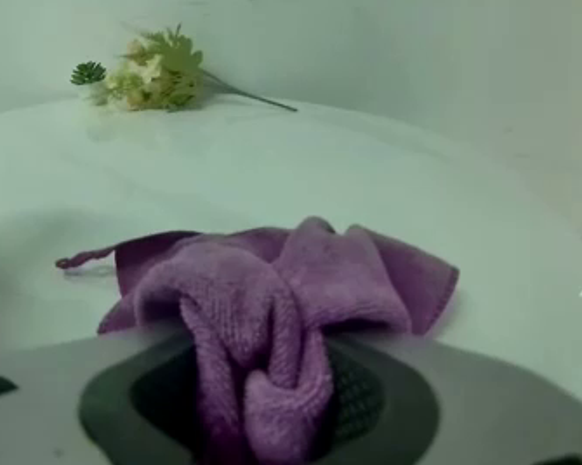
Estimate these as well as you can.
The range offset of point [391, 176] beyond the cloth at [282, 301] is 15.2 cm.
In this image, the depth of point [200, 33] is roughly 38.2 cm.
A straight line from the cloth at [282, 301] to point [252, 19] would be 49.2 cm long.
